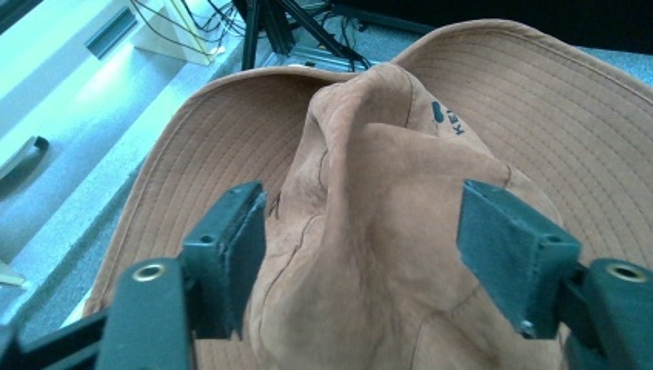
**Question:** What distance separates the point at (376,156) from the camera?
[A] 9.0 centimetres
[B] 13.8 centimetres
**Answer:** [B] 13.8 centimetres

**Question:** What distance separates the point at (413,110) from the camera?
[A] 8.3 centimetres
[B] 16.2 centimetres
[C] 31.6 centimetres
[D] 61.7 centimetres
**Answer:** [B] 16.2 centimetres

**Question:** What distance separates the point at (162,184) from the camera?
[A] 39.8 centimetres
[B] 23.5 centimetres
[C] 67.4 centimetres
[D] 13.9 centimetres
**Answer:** [B] 23.5 centimetres

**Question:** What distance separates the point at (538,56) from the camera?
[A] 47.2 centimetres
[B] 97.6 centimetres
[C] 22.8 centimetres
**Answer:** [C] 22.8 centimetres

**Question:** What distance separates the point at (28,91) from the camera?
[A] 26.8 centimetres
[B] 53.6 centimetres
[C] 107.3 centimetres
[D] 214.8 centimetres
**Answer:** [C] 107.3 centimetres

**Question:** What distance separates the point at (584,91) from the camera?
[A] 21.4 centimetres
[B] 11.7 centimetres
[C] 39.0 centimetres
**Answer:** [A] 21.4 centimetres

